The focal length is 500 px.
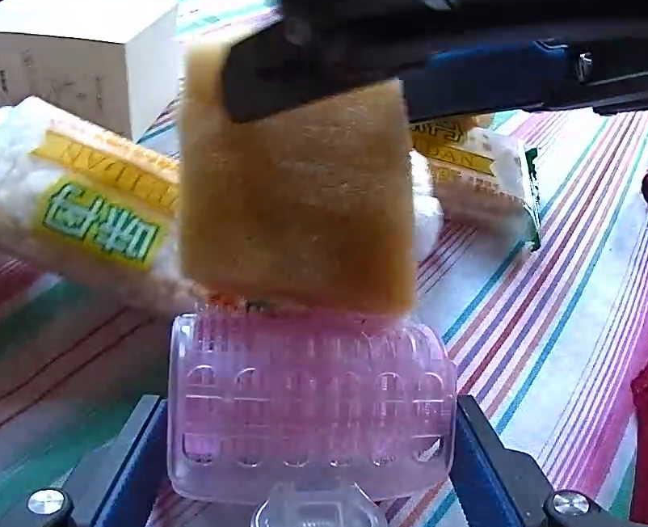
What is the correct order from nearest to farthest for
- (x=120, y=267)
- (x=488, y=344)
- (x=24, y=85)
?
(x=120, y=267) < (x=488, y=344) < (x=24, y=85)

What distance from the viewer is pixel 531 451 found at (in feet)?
0.436

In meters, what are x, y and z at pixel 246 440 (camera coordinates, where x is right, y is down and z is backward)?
(-0.015, 0.036, -0.094)

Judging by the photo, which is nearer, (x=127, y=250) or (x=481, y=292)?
(x=127, y=250)

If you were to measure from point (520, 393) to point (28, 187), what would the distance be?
160 mm

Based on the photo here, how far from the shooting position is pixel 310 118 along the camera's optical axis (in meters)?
0.100

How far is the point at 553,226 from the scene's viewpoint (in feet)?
0.666

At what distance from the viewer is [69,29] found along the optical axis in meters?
0.166

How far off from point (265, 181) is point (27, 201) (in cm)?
7.2

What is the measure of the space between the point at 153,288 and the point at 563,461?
13.2 centimetres

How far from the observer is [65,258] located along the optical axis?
0.395 feet

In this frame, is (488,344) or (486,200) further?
(486,200)

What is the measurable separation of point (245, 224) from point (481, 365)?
94 mm

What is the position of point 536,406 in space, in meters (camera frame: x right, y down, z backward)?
(0.068, 0.045, -0.144)

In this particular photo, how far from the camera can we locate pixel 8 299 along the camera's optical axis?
0.459 feet

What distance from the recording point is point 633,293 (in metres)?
0.184

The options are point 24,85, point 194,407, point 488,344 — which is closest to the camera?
point 194,407

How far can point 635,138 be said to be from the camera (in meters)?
0.280

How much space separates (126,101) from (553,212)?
0.192 metres

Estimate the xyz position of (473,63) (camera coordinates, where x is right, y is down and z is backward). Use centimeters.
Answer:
(3.9, -5.3, -11.9)

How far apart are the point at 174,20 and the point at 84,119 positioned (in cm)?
6.0

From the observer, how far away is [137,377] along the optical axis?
13.2cm

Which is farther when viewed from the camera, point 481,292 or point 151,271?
point 481,292
